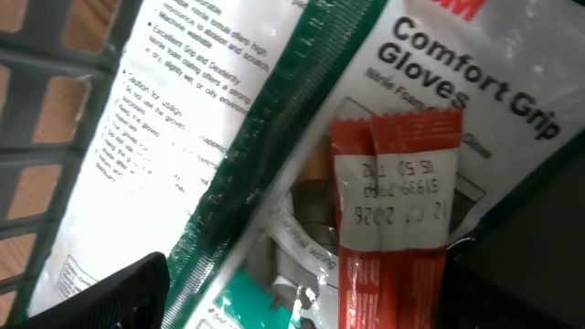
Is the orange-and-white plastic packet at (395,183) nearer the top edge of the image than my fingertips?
yes
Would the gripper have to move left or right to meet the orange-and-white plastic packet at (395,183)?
right
